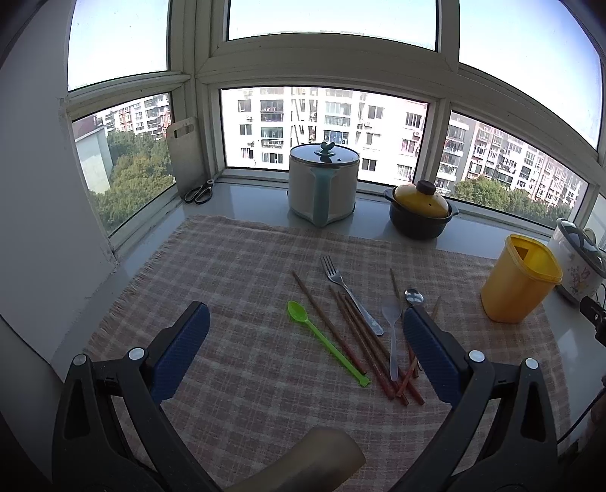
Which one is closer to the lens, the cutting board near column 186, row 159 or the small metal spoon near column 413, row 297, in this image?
the small metal spoon
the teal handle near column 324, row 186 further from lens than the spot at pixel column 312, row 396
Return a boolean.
true
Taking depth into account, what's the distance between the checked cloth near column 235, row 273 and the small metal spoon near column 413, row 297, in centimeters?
approx. 32.6cm
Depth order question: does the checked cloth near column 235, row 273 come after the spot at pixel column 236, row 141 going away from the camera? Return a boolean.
false
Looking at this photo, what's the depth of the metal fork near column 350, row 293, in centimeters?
approx. 37.9cm
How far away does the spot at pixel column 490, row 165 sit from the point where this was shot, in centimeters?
approx. 54.5cm
